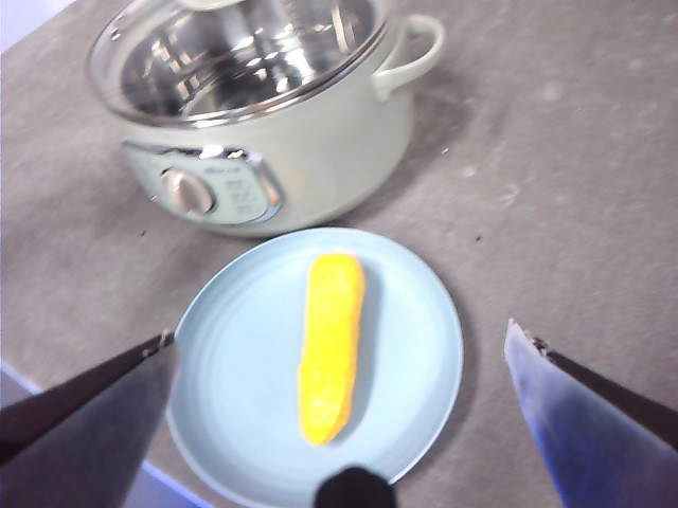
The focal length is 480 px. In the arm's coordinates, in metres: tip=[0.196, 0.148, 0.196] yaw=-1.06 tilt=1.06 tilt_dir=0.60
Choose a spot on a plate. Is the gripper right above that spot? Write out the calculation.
Plate: at (425, 318)
Going straight down, the gripper lands at: (394, 499)
Gap right in the image ≈ 0.029 m
Gap up in the image ≈ 0.111 m
Image right, in the arm's axes = (cos(yaw), sin(yaw)) = (cos(-1.06), sin(-1.06)) = (0.489, -0.872)
Image up, in the arm's axes = (-sin(yaw), cos(yaw)) = (0.872, 0.489)
Move = gap right × image right + gap up × image up = 0.029 × (0.489, -0.872) + 0.111 × (0.872, 0.489) = (0.111, 0.029) m
Target = tip + move = (0.196, 0.148) + (0.111, 0.029) = (0.307, 0.177) m
Length of the move = √(0.111² + 0.029²) = 0.115 m
Lined up (within 0.02 m)? 0.115 ≥ 0.02, so no
